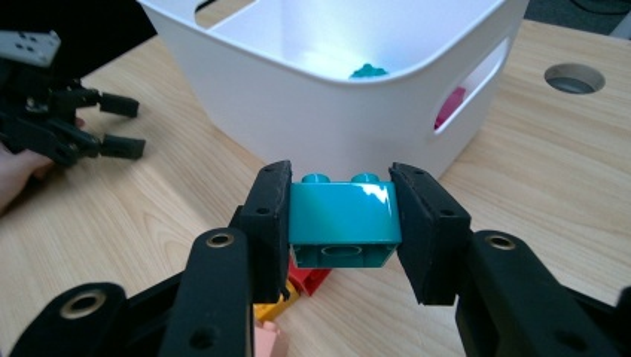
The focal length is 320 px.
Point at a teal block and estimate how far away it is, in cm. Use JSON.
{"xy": [344, 231], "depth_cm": 9.4}
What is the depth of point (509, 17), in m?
0.175
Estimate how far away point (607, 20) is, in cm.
133.8
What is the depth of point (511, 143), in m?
0.282
